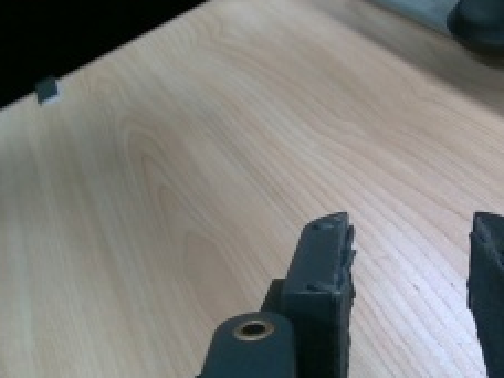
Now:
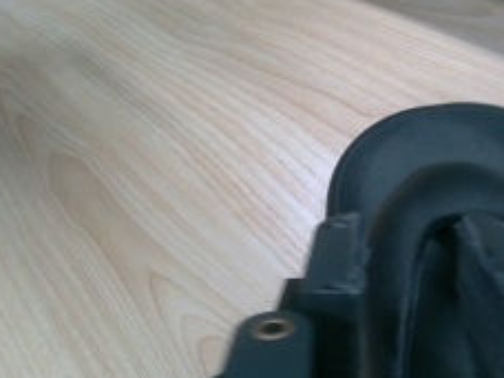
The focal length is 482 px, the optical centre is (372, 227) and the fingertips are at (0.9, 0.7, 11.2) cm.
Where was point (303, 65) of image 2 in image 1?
[442, 180]
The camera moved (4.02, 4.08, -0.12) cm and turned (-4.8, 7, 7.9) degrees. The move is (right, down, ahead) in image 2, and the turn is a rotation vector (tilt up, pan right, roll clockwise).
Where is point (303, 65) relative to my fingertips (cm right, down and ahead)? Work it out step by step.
Same point in image 1: (442, 180)
Lens distortion: small
With the camera's turn undone = (442, 180) rotated by (4.8, -7, -7.9) degrees = (373, 134)
Parallax in x = 373 - 303 = 70 px
Pixels from centre = 373 - 372 = 1 px
Depth = (focal length · move right - pixels from centre · move ahead) / parallax = (482 · 4.02 - 1 · (-0.12)) / 70 = (1937.64 - (-0.12)) / 70 = 1937.76 / 70 = 27.7 cm
Right of the camera = (x - centre x) · depth / focal length = (303 - 372) · 27.7 / 482 = -4.0 cm
Down from the camera = (y - centre y) · depth / focal length = (65 - 227) · 27.7 / 482 = -9.3 cm
Offset = (right, down, depth) - fingertips = (-4.0, -9.3, 27.7) - (0.9, 0.7, 11.2) = (-4.9, -10.0, 16.5) cm
Between the fingers? no
